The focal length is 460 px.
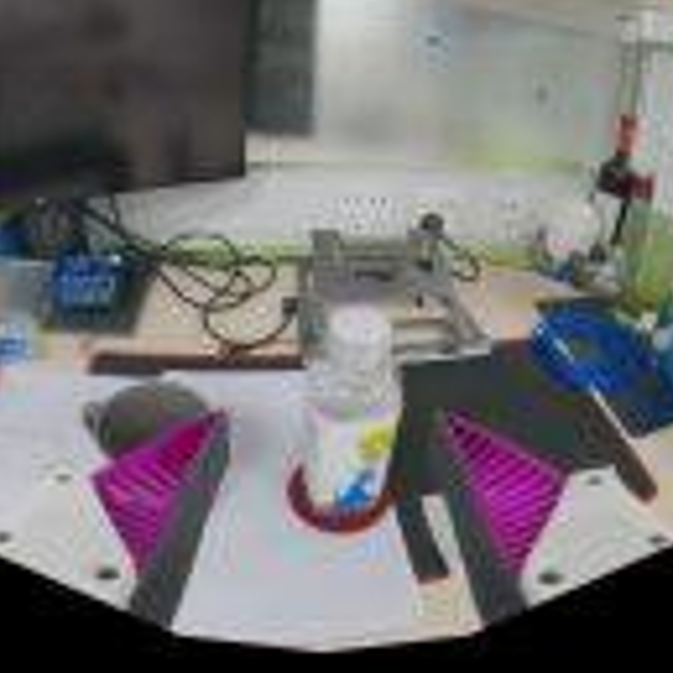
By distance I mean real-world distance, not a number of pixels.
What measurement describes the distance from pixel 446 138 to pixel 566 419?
17.30 inches

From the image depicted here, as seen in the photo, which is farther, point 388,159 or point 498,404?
point 388,159

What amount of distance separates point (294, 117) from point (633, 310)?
590 millimetres

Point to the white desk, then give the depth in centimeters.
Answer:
(263,586), 30.5 centimeters

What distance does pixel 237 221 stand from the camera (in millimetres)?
652

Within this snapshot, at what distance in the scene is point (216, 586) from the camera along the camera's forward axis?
299mm

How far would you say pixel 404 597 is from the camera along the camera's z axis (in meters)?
0.303

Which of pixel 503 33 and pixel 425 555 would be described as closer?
pixel 425 555

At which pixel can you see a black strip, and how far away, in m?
(419, 524), 0.360 m

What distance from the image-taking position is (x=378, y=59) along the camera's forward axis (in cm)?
54.4

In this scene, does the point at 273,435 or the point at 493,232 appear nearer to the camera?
the point at 273,435

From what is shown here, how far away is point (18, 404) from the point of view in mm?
401

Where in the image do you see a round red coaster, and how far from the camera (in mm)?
(341, 524), 355 mm

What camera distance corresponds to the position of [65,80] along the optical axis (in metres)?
0.390

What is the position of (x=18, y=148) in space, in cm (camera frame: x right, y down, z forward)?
(-38.4, -20.1, 41.2)

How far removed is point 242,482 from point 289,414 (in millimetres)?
94

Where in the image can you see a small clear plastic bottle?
[352,419]

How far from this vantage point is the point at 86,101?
0.418m

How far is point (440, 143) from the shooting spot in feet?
2.070

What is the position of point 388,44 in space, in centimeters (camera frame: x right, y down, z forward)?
(7.5, -39.5, 53.1)

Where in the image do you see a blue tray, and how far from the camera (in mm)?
(607, 352), 548 mm

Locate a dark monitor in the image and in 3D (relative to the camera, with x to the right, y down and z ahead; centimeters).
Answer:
(65, 75), at (-31.4, -27.9, 38.7)

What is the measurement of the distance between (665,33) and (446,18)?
640 mm
